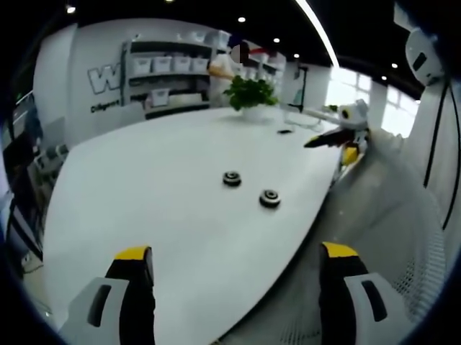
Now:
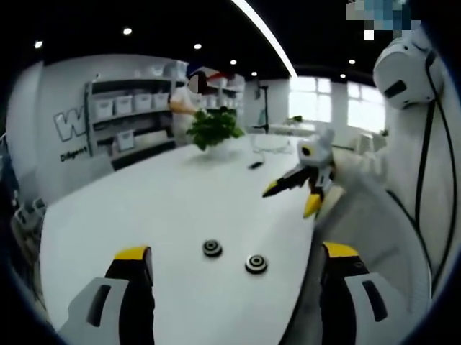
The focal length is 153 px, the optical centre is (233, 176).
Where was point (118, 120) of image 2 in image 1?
[154, 78]
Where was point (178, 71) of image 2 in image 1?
[220, 40]
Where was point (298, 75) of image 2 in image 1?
[340, 65]
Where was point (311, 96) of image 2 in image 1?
[350, 90]
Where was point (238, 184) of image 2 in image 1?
[265, 141]
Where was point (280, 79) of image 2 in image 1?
[321, 66]
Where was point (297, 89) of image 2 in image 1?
[337, 79]
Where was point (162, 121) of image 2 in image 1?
[198, 85]
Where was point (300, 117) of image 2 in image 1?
[335, 107]
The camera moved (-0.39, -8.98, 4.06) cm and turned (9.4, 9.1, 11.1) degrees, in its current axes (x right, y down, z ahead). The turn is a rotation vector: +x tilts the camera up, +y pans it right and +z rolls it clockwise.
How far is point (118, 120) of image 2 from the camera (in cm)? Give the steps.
Match in image 1: (154, 78)
Lens distortion: too large to triangulate
Depth ≈ 193.5 cm
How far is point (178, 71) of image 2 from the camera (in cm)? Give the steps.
Match in image 1: (220, 40)
Lens distortion: too large to triangulate
Depth ≈ 218.0 cm
